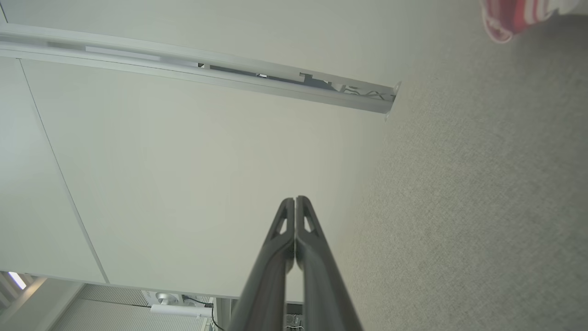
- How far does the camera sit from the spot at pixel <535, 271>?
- ~12.8 centimetres
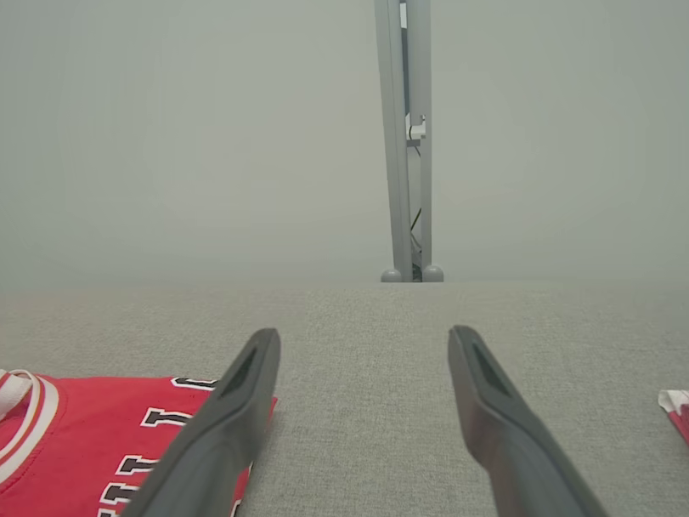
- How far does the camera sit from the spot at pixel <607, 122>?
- ~61.7 centimetres
